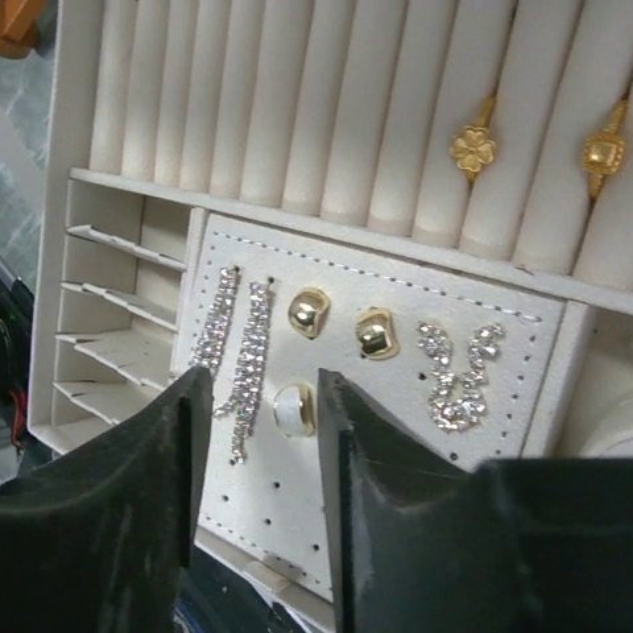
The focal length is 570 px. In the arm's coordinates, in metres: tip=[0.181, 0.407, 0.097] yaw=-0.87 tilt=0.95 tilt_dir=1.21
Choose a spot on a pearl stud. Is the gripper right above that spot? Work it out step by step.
Pearl stud: pixel (290, 408)
Spot straight below the gripper: (290, 378)
Gap right in the picture ~ 0.001 m
Gap up in the picture ~ -0.008 m
Picture right, in the arm's axes = (cos(yaw), sin(yaw)) = (cos(-0.87), sin(-0.87)) = (0.645, -0.764)
Picture up, in the arm's axes = (-sin(yaw), cos(yaw)) = (0.764, 0.645)
Move = gap right * picture right + gap up * picture up = 0.001 * (0.645, -0.764) + (-0.008) * (0.764, 0.645) = (-0.005, -0.006) m
Target = tip + move = (0.181, 0.407) + (-0.005, -0.006) = (0.176, 0.401) m
Length of the move = sqrt((-0.005)**2 + (-0.006)**2) = 0.008 m
Lined up (within 0.02 m)? 0.008 < 0.02, so yes
